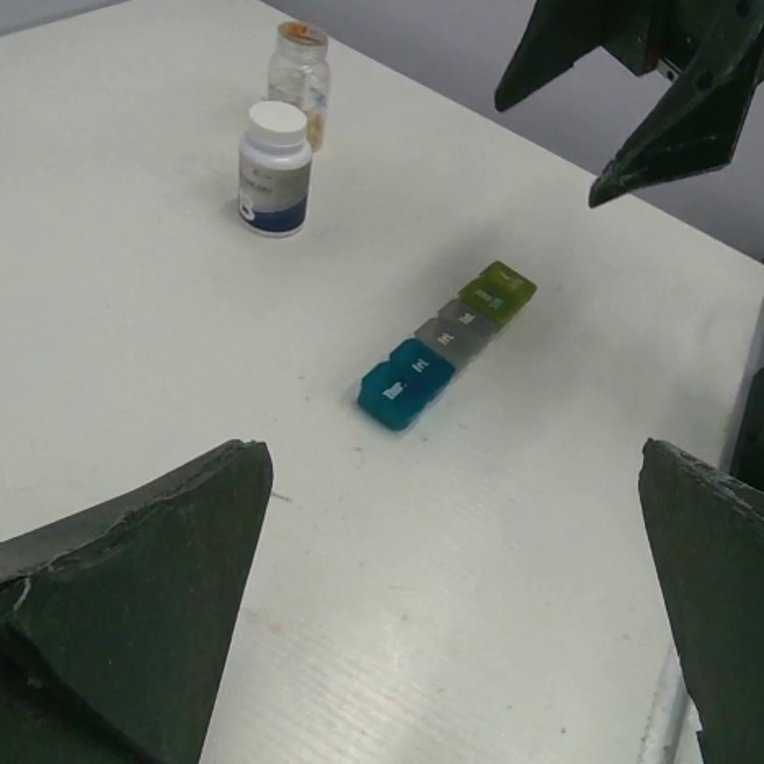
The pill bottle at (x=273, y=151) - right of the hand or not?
Nope.
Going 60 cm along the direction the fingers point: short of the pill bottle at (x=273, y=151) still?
Nope.
